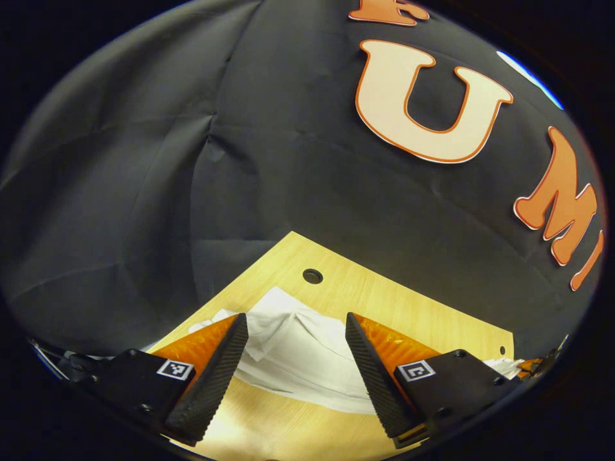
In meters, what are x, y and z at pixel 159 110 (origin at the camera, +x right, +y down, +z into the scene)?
(-0.354, -0.338, 0.313)

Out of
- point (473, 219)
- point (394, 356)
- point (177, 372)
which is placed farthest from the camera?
point (473, 219)

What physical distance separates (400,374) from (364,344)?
0.127ft

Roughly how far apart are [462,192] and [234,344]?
1.353ft

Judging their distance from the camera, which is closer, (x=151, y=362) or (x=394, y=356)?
(x=151, y=362)

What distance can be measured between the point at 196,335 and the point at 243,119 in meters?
0.474

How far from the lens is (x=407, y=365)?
64 millimetres

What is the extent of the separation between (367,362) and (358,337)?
24 millimetres

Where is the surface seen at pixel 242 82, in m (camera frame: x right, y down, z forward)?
(-0.139, -0.380, 0.328)

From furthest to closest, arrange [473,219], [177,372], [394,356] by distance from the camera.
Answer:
[473,219] > [394,356] > [177,372]

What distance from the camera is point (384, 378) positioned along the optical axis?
0.210 ft

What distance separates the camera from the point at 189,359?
0.229ft

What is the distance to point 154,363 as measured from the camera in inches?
2.06

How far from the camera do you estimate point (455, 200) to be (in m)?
0.306

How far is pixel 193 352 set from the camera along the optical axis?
0.077m

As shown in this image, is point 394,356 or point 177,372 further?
point 394,356

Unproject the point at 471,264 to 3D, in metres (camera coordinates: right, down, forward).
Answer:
(0.360, 0.080, 0.337)

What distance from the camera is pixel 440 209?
330 millimetres

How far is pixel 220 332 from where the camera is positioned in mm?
105

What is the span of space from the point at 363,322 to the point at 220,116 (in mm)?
521

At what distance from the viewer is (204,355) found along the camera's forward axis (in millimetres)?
77
